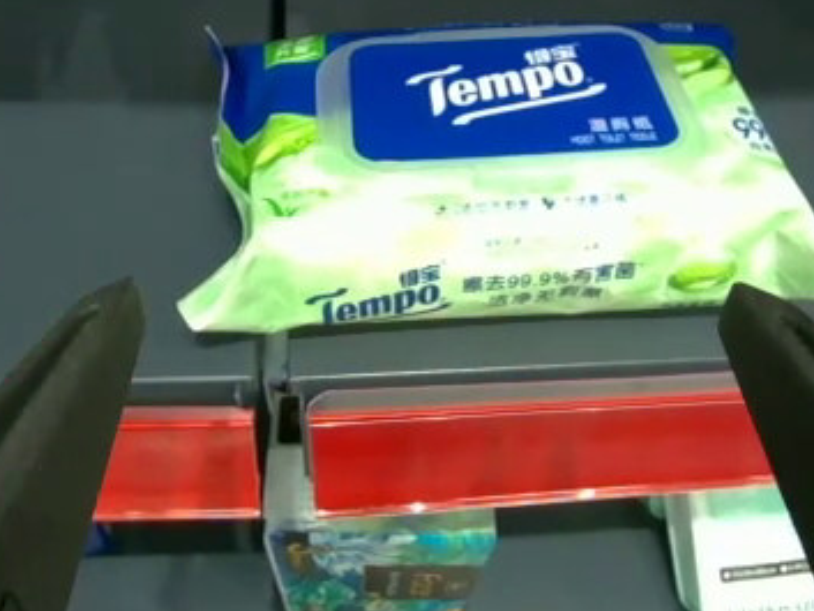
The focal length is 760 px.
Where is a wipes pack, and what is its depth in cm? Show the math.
Pixel: (478, 171)
Opposite edges: (229, 186), (778, 158)
Size in the image = √((778 − 229)² + (186 − 158)²) = 550 px
Actual size ≈ 16.6 cm
Depth = focal length × actual size / size in the image = 760 × 16.6 / 550 = 22.9 cm
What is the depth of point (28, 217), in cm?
26.8
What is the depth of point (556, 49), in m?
0.244
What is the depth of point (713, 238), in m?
0.219
